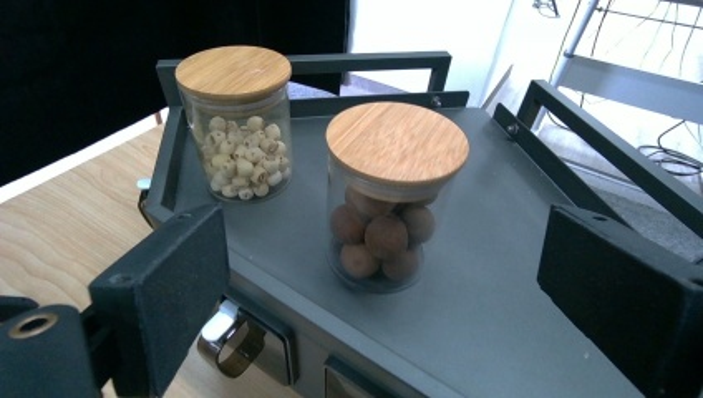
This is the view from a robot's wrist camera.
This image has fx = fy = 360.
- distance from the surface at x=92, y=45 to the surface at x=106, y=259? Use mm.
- ~992 millimetres
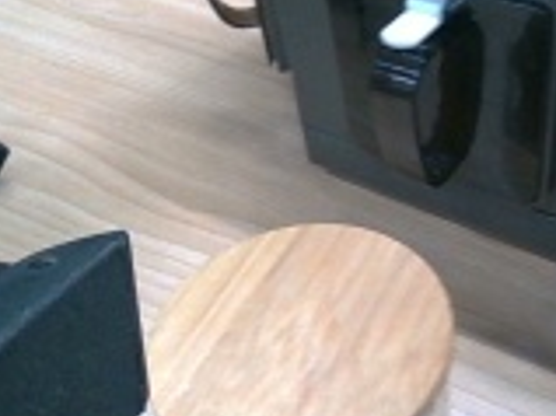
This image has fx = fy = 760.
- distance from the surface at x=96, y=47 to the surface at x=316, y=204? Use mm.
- ~190 millimetres
